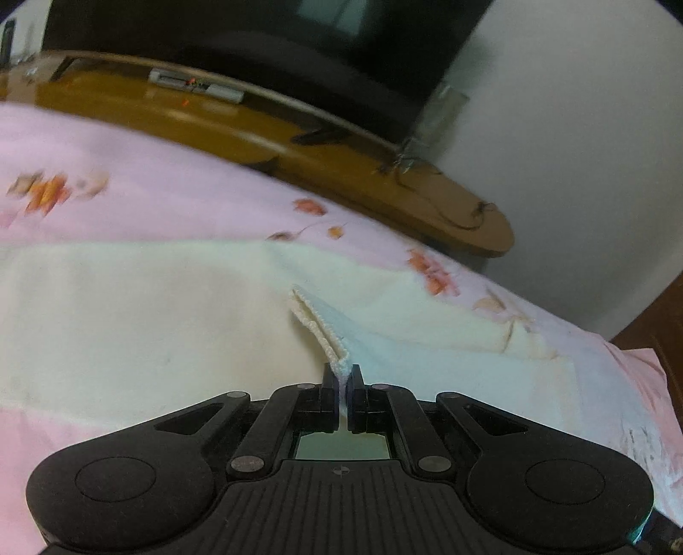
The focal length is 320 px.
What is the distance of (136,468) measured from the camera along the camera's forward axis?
0.163ft

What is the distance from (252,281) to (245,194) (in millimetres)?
127

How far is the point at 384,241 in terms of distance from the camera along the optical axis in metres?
0.365

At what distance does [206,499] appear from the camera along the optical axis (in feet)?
0.151

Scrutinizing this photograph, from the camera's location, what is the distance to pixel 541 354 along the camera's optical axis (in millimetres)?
362

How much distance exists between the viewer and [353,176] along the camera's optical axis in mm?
678

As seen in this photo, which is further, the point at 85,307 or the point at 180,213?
the point at 180,213

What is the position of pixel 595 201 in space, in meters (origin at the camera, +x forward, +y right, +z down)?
(0.932, 1.015, -0.370)

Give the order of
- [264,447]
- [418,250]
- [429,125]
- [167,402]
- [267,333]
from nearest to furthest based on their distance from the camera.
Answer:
[264,447]
[167,402]
[267,333]
[418,250]
[429,125]

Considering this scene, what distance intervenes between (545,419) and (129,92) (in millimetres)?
1035

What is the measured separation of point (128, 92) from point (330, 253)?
0.754 metres

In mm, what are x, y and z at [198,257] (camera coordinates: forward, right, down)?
(222, -109, -28)

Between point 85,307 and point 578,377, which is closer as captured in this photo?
point 85,307

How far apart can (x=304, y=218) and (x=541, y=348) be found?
13.84 inches

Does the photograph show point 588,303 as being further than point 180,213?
Yes

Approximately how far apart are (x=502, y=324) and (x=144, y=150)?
47.4 cm

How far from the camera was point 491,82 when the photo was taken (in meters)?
0.744

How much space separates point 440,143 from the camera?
0.916m

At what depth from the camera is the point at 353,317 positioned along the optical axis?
0.254 metres

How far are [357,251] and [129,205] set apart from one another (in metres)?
0.227

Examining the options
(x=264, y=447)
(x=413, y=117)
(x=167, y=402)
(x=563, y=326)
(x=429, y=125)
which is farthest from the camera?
(x=429, y=125)

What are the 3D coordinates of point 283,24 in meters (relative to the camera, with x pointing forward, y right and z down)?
(0.505, -0.129, -0.595)

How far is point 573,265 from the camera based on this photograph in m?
1.145
